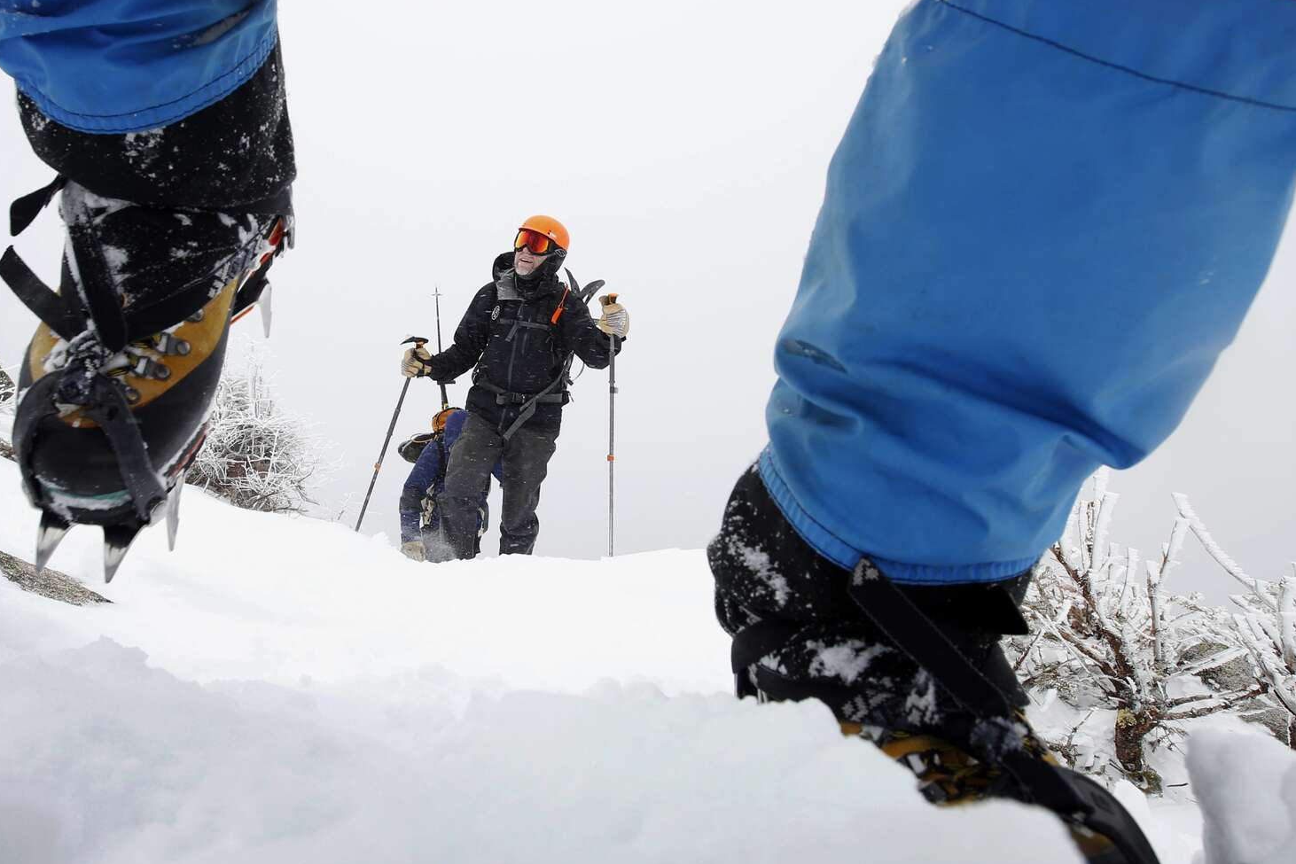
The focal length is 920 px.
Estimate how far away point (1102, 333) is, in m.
0.906
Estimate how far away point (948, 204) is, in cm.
93.0
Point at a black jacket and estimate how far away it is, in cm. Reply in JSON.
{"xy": [521, 346], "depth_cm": 443.3}
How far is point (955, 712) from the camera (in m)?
0.930
